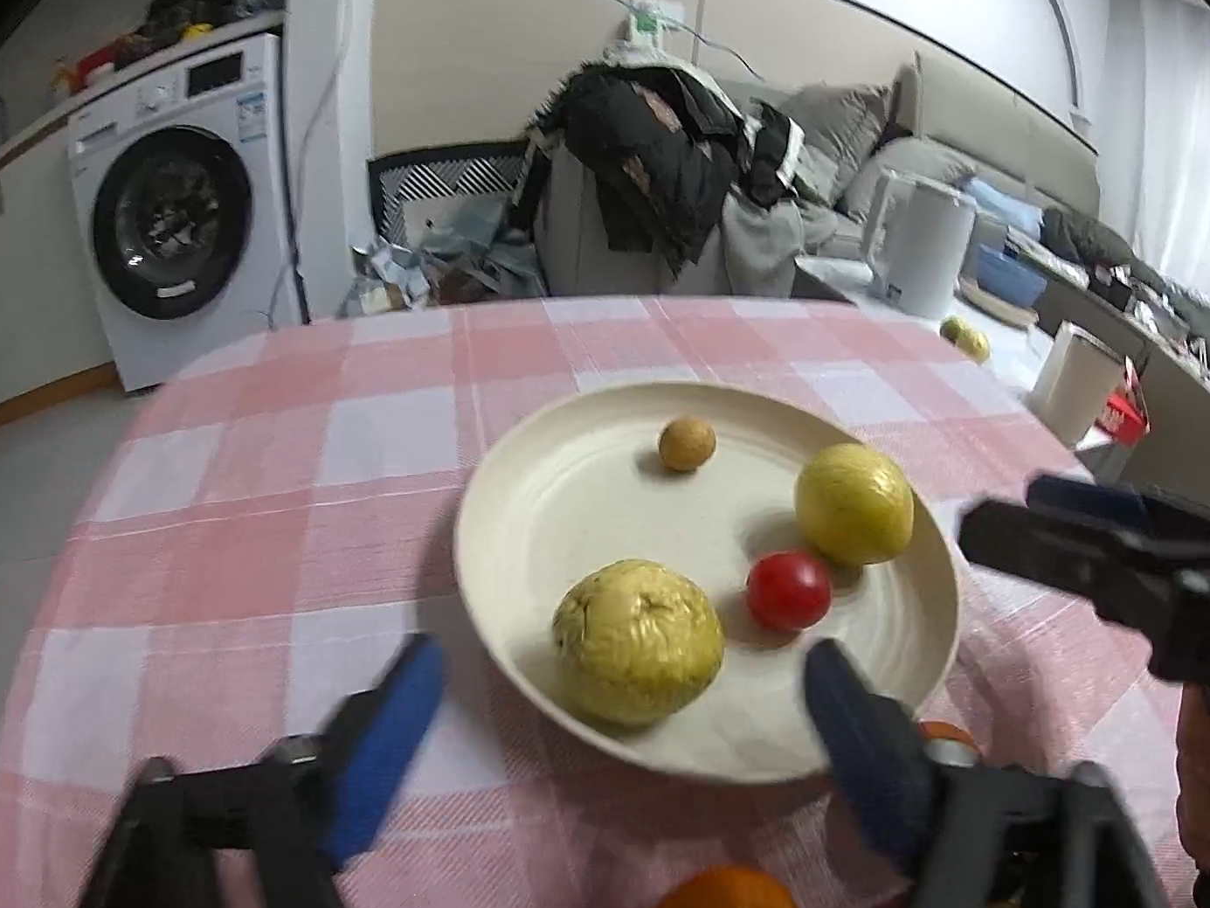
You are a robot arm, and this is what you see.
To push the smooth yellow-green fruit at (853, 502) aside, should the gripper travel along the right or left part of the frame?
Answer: Right.
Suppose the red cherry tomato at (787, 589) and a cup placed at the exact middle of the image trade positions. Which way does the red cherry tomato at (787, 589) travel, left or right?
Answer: Left.
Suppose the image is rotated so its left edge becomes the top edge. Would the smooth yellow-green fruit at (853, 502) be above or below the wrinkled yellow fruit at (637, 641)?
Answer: Below.
